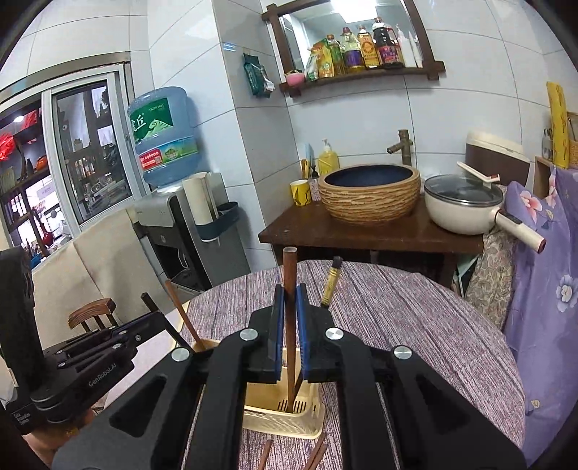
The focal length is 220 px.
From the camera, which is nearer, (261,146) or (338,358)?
(338,358)

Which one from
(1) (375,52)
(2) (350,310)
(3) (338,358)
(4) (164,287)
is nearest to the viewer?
(3) (338,358)

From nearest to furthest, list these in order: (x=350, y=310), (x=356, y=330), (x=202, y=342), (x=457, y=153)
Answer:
(x=202, y=342) < (x=356, y=330) < (x=350, y=310) < (x=457, y=153)

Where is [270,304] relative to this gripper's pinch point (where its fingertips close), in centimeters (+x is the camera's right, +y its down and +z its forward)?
(-4.2, 12.3, 35.4)

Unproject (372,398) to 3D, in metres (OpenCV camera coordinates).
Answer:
(0.023, 0.046, 0.046)

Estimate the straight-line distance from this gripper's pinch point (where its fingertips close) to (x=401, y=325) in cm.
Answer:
32.7

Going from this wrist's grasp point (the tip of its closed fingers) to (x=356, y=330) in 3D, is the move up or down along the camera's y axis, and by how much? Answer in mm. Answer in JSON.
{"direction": "down", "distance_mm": 140}

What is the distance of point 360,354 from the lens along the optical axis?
0.213ft

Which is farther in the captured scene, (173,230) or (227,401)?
(173,230)

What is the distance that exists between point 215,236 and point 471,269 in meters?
0.879

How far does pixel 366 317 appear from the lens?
1.271 ft

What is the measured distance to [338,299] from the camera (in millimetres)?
454

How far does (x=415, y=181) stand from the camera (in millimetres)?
618

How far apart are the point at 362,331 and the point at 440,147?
878 mm

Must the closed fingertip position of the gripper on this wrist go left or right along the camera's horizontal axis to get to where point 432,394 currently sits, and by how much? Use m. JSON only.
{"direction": "right", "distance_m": 0.044}

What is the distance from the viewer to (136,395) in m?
0.042

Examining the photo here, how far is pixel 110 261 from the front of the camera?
2.398 ft

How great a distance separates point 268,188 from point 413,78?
82.4 centimetres

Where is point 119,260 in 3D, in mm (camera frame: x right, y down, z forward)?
(-750, 115, 772)

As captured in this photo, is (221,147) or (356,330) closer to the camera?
(356,330)

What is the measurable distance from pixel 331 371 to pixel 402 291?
0.429m

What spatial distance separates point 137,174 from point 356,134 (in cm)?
105.5

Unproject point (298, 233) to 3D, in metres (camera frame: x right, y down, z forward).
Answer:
(0.036, -0.002, 0.784)

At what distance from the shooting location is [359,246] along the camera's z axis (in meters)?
0.661

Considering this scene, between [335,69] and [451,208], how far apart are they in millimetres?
722

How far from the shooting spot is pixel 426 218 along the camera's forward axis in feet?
2.173

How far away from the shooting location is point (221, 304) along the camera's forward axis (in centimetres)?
50.8
